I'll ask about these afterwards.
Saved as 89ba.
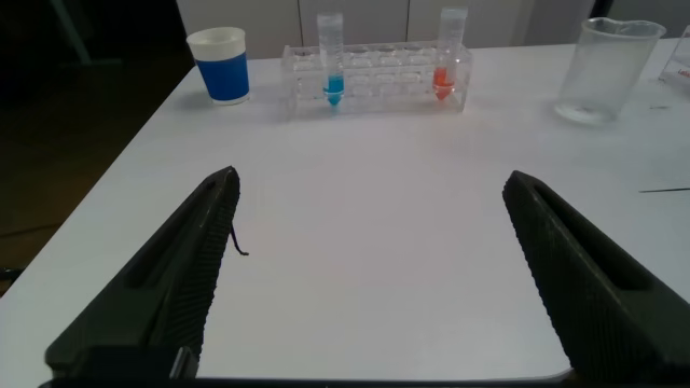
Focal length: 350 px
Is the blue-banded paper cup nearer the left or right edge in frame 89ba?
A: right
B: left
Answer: B: left
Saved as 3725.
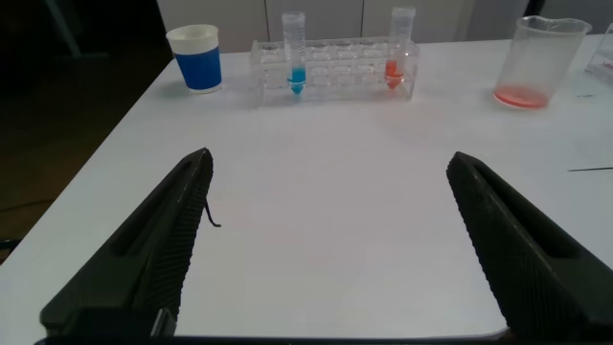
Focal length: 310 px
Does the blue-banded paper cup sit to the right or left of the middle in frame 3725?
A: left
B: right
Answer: A: left
